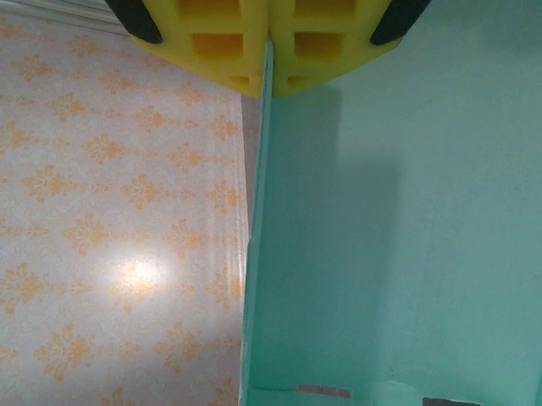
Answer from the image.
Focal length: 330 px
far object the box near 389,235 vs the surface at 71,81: surface at 71,81
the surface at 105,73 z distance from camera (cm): 57.1
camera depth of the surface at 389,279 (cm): 13.8
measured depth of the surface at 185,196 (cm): 50.4
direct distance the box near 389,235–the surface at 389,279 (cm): 1.8
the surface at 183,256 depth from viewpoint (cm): 45.9
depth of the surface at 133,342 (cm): 39.1
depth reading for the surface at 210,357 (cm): 40.6
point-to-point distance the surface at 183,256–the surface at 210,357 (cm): 13.8
